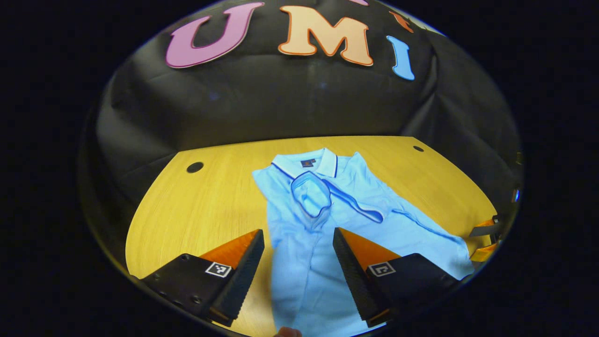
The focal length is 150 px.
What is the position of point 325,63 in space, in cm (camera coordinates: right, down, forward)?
(8.1, -36.2, 33.2)

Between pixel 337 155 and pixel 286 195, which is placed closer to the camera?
pixel 286 195

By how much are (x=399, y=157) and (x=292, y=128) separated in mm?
363

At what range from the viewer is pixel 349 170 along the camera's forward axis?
1.114 ft

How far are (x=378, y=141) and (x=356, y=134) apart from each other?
0.090 meters

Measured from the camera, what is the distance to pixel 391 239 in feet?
0.550

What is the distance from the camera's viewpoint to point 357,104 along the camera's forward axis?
17.35 inches

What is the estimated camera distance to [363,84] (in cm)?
39.0

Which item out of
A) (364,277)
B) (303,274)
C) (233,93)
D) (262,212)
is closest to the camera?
(364,277)

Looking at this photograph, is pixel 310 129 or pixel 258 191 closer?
pixel 258 191

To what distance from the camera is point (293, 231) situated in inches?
7.86

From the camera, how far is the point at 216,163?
0.354 meters

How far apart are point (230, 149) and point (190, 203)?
0.248m

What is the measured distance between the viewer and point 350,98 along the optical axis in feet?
1.394

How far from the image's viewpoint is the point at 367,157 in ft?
1.288

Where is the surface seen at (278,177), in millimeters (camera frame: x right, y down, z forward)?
(-44, 16, 317)

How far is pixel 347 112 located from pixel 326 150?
201 millimetres
